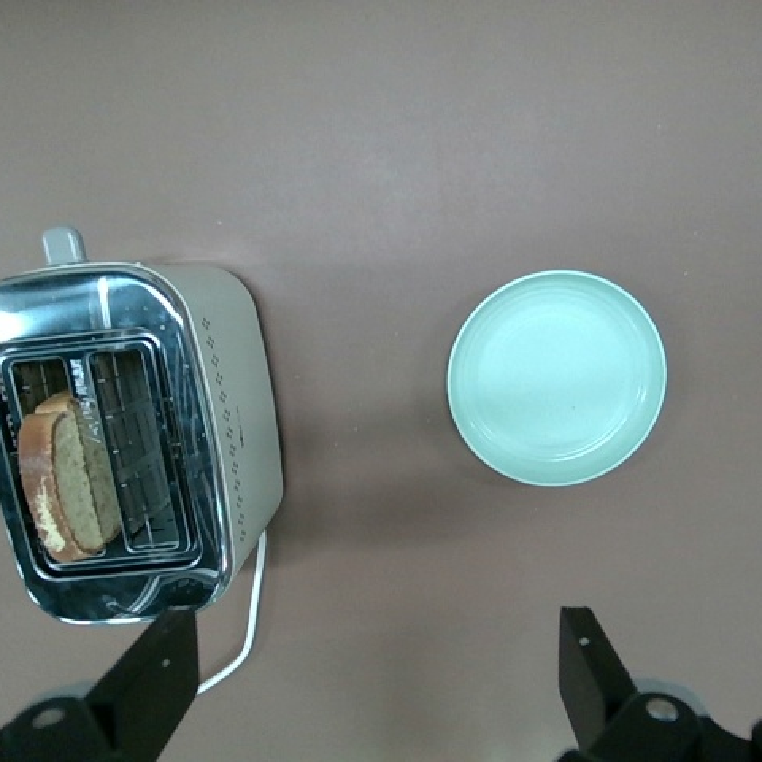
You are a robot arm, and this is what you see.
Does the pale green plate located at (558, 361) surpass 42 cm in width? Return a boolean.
False
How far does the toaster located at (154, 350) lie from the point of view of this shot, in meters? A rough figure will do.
0.39 m.
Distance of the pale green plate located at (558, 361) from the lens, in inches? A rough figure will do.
23 in.
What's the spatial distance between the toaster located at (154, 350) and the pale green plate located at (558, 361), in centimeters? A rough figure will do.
35 cm.
